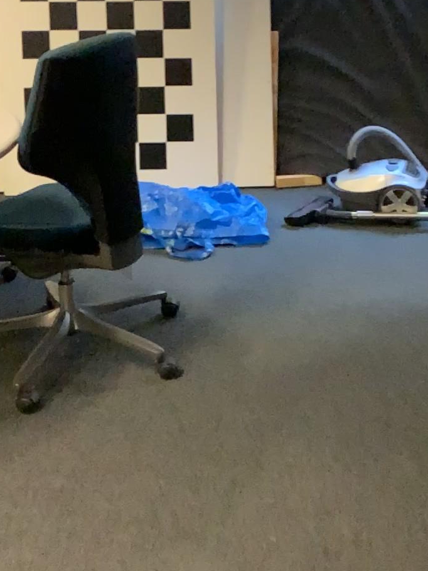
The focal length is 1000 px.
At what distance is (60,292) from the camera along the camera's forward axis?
3.12 m

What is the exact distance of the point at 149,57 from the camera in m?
4.20

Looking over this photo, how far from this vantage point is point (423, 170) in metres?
4.30

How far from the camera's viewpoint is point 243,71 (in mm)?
4284

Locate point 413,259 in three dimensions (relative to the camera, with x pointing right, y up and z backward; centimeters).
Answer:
(72, 9, -358)

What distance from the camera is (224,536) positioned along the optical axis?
89.4 inches

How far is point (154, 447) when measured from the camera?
8.53 ft

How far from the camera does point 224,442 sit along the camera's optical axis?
2609 millimetres

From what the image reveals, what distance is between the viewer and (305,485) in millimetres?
2423

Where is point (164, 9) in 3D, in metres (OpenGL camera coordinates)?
(-0.22, 1.17, -4.19)

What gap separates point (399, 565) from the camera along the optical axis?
7.05 feet

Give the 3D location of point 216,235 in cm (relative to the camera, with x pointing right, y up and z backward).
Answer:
(1, 19, -376)
